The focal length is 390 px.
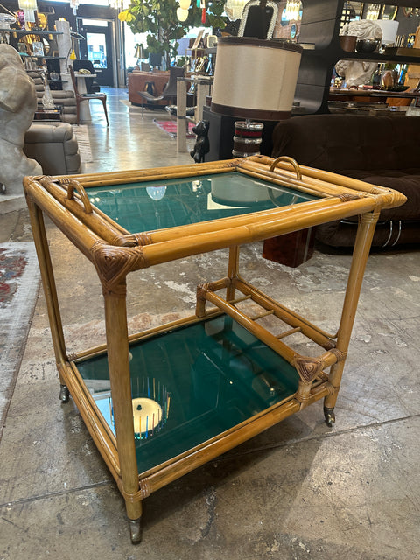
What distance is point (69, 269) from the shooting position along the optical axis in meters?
2.43

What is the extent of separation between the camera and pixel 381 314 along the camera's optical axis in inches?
82.5

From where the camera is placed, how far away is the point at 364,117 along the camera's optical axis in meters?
3.10

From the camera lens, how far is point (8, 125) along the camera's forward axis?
3387mm

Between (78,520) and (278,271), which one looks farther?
(278,271)

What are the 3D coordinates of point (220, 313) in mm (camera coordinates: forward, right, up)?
(1720, 44, -147)

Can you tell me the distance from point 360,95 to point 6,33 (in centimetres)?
607

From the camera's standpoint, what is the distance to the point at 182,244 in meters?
0.75

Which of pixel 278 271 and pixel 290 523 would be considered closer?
pixel 290 523

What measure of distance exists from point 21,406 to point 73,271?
3.67ft

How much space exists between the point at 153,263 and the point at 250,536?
817 millimetres

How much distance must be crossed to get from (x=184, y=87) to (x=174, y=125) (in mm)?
3123

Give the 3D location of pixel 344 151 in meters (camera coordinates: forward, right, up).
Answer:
(3.01, 1.02, 0.98)

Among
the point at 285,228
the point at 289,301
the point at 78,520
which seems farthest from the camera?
the point at 289,301

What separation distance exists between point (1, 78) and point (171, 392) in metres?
3.15

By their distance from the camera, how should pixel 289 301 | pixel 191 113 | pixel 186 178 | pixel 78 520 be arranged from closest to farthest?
pixel 78 520
pixel 186 178
pixel 289 301
pixel 191 113

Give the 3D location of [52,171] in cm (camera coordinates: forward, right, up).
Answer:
(394, -157, 109)

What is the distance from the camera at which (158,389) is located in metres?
1.32

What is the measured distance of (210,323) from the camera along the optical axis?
1.68m

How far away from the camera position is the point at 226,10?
608 centimetres

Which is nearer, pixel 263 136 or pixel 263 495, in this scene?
pixel 263 495

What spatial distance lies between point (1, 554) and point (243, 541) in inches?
24.0

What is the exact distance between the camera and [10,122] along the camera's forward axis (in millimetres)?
3383
